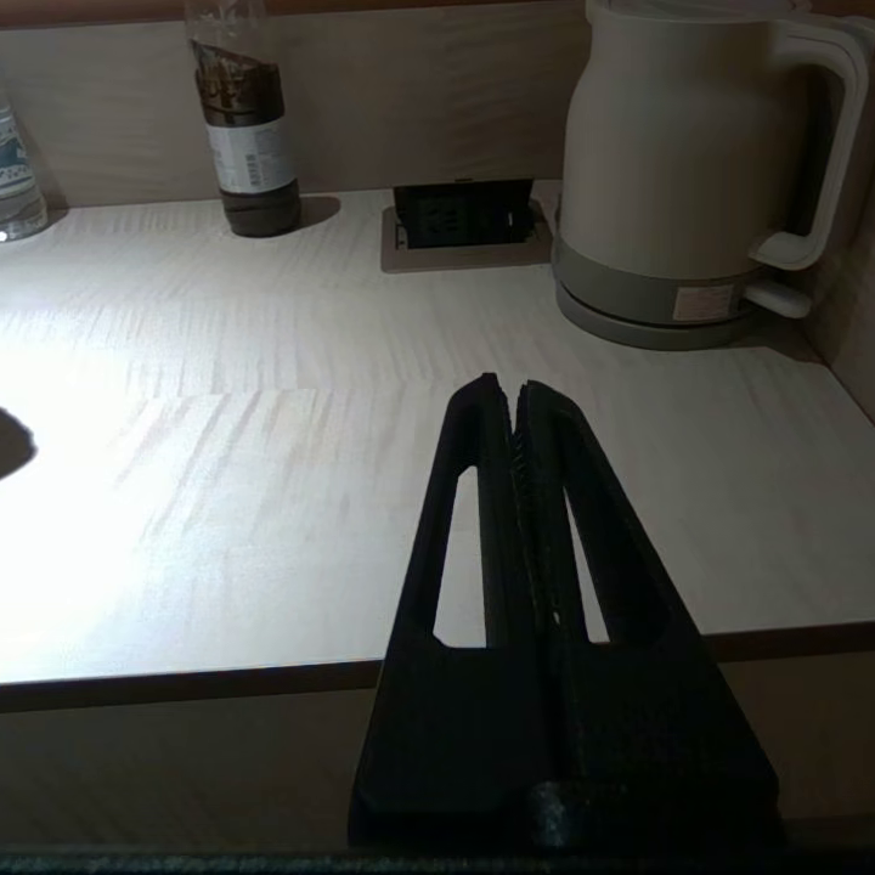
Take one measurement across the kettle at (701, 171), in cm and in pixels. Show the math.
Actual size ≈ 16.9 cm
Endpoints: (565, 157), (864, 188)
Size in the image = sqrt((864 - 565)^2 + (188 - 157)^2) = 301 px
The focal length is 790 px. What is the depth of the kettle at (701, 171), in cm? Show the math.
Distance = focal length * actual size / size in the image = 790 * 16.9 / 301 = 44.4 cm
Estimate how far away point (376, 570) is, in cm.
36.3
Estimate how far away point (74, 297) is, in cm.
58.5
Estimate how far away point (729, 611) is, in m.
0.34
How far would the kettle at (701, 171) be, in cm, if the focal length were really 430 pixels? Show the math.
Distance = focal length * actual size / size in the image = 430 * 16.9 / 301 = 24.1 cm
